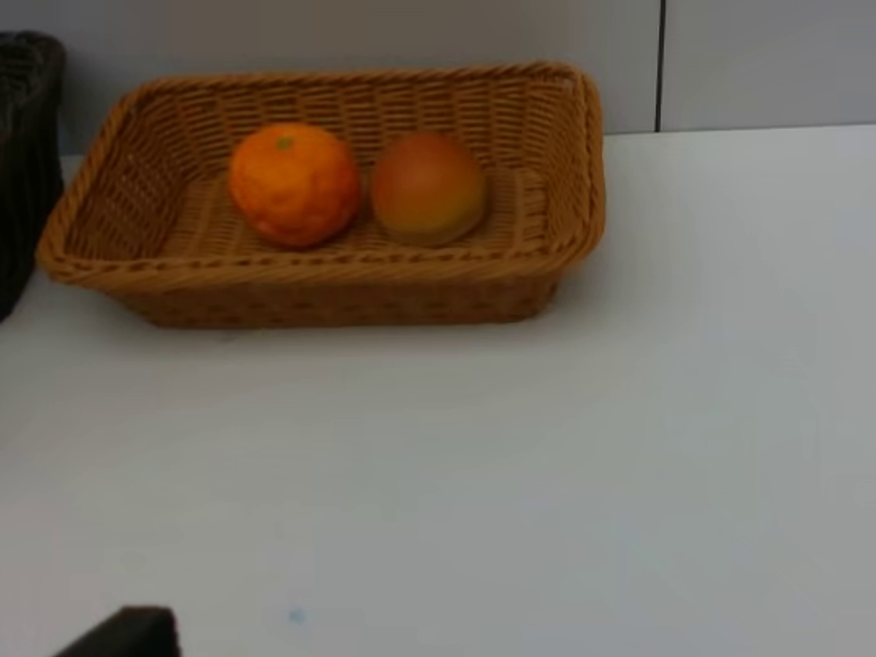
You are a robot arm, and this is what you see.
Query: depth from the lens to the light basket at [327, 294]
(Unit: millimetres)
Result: It's roughly 528 millimetres from the lens.
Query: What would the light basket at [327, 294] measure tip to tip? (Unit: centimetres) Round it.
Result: Somewhere around 30 centimetres.
